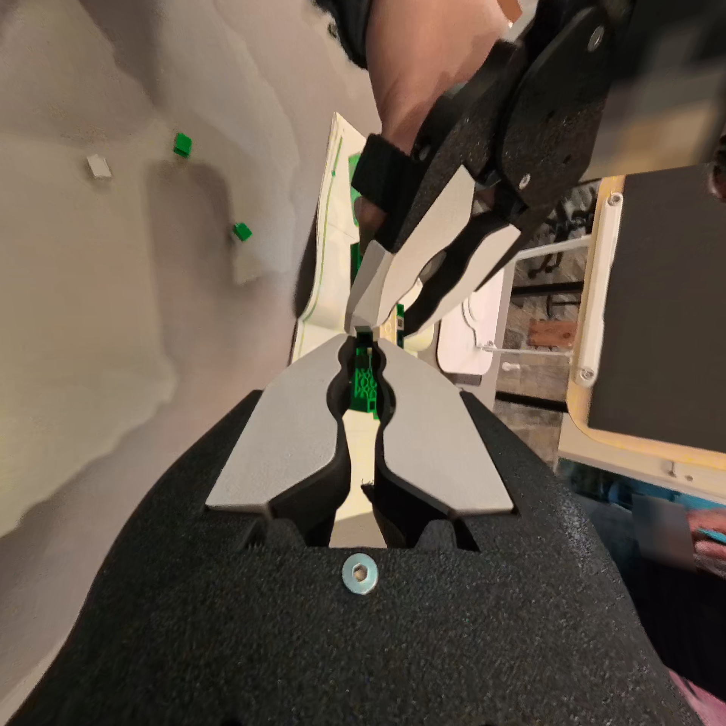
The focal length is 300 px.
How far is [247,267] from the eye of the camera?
0.24 m

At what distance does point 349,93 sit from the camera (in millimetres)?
285

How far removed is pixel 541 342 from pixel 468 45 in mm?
2568

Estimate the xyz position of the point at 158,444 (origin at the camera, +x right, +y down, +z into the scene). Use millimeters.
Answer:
(-141, 56, 210)

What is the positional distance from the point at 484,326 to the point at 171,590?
51.7cm

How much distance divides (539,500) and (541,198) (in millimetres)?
142

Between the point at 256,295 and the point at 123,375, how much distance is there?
4.14 inches

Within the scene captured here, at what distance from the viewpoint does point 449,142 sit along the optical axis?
0.10 m

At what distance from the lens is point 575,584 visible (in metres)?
0.05

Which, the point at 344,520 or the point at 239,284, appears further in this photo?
the point at 344,520

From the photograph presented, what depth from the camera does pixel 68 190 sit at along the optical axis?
169 mm

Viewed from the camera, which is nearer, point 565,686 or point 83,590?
point 565,686

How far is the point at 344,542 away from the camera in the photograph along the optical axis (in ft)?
1.12

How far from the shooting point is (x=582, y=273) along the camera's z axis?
3.36m

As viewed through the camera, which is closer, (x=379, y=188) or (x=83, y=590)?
(x=379, y=188)

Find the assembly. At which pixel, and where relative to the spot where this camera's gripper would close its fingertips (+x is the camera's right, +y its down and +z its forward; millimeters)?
(366,387), offset (2, 23, 26)

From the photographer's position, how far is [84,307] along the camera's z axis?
0.18m

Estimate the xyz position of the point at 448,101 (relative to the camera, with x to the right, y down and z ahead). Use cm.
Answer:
(2.9, -8.9, 10.4)
